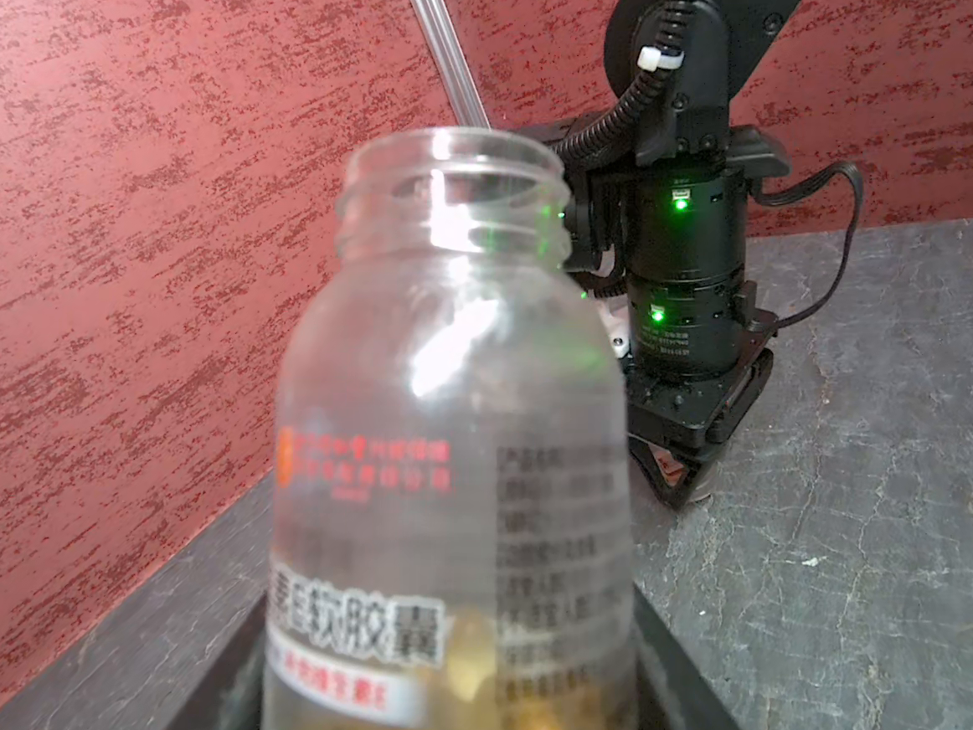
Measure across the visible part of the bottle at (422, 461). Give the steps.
Actual span ≈ 4.5 cm
Edges: (275, 461), (626, 461)
Span in pixels = 626 - 275 = 351 px
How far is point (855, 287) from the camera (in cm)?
48.2
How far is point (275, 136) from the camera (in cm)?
68.5
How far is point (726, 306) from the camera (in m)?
0.273
